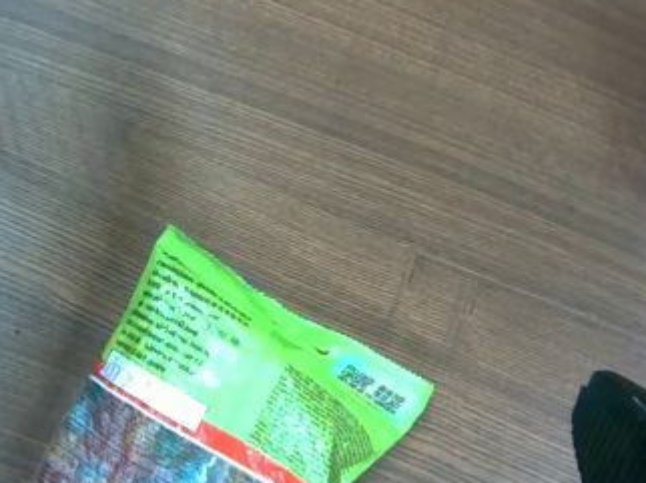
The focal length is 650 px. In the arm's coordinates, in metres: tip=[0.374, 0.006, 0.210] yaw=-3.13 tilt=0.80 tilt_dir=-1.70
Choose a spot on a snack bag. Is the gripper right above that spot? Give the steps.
Snack bag: pixel (241, 409)
Going straight down, the gripper lands at: (184, 406)
Gap right in the image: about 0.024 m
Gap up in the image: about 0.000 m
Image right, in the arm's axes = (cos(yaw), sin(yaw)) = (cos(-3.13), sin(-3.13)) = (-1.000, -0.012)
Image up, in the arm's axes = (-sin(yaw), cos(yaw)) = (0.012, -1.000)
Move = gap right * image right + gap up * image up = 0.024 * (-1.000, -0.012) + 0.000 * (0.012, -1.000) = (-0.024, 0.000) m
Goal = tip + move = (0.374, 0.006) + (-0.024, 0.000) = (0.350, 0.006) m
Distance to move = sqrt((-0.024)^2 + 0.000^2) = 0.024 m
Lined up (within 0.02 m)? 0.024 >= 0.02, so no
